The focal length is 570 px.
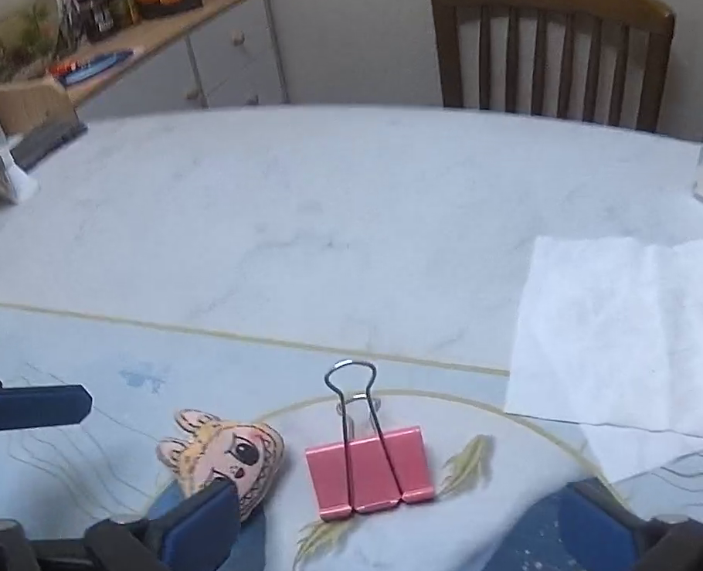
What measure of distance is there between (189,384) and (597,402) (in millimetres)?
222

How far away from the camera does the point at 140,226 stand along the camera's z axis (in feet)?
1.504

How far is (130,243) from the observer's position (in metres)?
0.441

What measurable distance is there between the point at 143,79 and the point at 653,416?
2.769 feet

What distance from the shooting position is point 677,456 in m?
0.233

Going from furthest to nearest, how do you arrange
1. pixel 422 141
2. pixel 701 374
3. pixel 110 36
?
pixel 110 36 > pixel 422 141 > pixel 701 374

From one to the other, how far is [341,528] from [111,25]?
108.5 cm

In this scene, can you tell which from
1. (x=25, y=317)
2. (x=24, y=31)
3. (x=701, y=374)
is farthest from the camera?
(x=24, y=31)

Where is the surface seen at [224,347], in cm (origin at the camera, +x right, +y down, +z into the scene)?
(-7.6, 3.6, 33.6)

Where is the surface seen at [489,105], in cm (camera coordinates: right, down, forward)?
(27.9, -38.1, 114.0)

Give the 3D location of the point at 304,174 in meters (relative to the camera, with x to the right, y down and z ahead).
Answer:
(-0.040, -0.093, 0.475)

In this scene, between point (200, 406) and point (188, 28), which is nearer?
point (200, 406)

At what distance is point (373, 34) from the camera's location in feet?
3.727

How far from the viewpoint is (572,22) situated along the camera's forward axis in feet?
3.107

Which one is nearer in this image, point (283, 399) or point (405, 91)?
point (283, 399)

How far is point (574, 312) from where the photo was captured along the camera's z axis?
1.019ft

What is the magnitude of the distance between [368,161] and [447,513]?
31.6 centimetres

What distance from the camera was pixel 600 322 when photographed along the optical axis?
0.300 m

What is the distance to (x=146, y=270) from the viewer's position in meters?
0.410

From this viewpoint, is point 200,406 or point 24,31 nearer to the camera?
point 200,406

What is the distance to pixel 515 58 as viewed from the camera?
1055mm

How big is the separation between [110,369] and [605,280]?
1.013ft

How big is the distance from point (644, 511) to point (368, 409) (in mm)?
144
